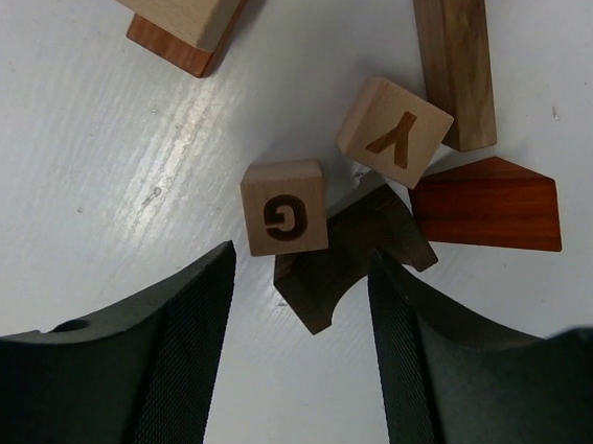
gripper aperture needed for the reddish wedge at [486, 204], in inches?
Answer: Looks like 1.5 in.
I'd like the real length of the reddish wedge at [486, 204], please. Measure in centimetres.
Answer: Looks like 5.8 cm.
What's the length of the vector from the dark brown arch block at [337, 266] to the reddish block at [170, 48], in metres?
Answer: Close to 0.106 m.
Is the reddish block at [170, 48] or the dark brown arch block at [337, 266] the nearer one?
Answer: The reddish block is closer.
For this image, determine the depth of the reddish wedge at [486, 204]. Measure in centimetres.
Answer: Roughly 16.0 cm.
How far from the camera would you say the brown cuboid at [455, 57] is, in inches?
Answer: Depth: 5.4 in.
